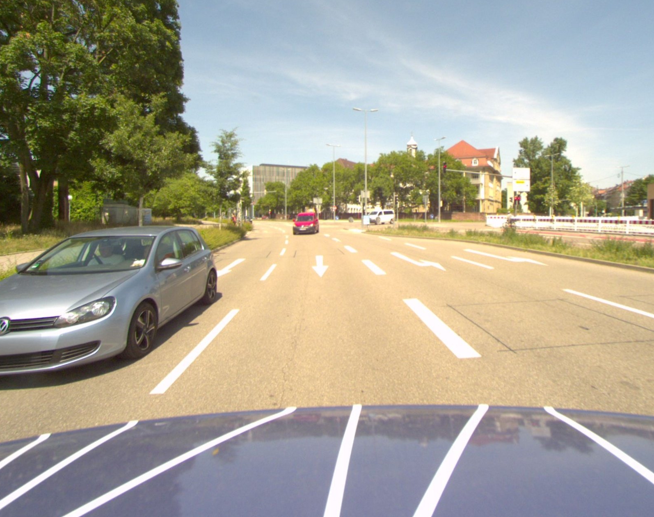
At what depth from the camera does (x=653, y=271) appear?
27.4 ft

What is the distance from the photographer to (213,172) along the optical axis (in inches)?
887

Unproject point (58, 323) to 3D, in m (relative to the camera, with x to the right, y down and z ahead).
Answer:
(-2.53, 0.60, 3.88)

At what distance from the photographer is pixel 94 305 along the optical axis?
4.21 m

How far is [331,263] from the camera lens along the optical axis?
42.9ft

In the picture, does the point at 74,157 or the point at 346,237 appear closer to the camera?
the point at 74,157

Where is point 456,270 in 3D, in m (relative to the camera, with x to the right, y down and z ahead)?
(3.79, 0.32, 10.68)

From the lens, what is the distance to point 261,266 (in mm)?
13052

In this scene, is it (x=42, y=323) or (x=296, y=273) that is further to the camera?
(x=296, y=273)

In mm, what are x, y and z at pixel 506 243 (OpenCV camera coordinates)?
(7836, -651, 15590)

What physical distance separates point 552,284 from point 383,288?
12.6 feet

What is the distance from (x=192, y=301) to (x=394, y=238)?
1887 cm

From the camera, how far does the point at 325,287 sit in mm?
8896

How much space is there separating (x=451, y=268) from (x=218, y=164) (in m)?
16.7

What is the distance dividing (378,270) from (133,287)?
301 inches

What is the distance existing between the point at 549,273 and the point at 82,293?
1010 cm

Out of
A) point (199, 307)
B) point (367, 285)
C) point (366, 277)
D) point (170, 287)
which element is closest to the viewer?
point (170, 287)

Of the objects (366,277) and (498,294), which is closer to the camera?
(498,294)

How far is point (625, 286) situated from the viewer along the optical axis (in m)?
7.64

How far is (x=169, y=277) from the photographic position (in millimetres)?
5044

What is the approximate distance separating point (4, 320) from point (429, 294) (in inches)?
256

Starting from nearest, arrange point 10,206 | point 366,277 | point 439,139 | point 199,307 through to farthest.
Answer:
point 199,307 < point 366,277 < point 10,206 < point 439,139

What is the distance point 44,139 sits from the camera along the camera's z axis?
734 inches
